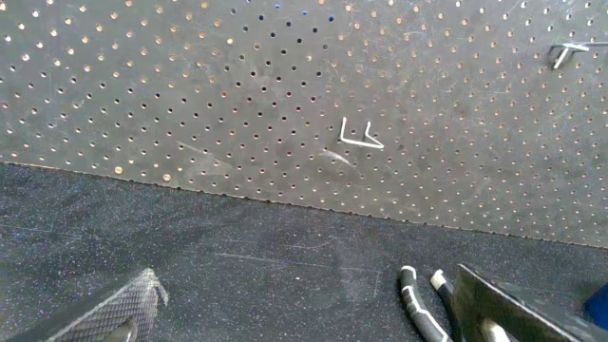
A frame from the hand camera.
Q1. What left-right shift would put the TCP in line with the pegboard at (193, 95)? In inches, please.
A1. Something like 4.8 inches to the left.

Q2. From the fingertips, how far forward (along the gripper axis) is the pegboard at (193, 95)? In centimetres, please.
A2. About 23.6 centimetres.

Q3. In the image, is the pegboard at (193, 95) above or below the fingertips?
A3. In the image, the pegboard at (193, 95) is above the fingertips.

